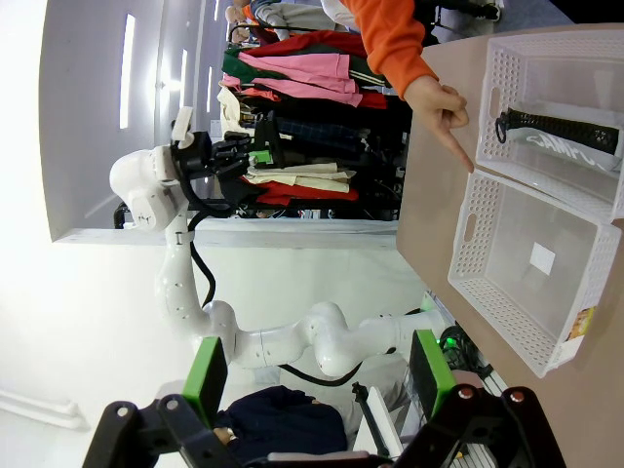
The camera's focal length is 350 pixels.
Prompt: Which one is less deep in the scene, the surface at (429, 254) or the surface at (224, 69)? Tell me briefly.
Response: The surface at (429, 254), I think.

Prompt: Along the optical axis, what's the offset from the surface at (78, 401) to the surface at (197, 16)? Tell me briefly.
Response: 2.71 m more distance.

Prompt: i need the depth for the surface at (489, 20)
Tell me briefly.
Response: Roughly 1.61 m.

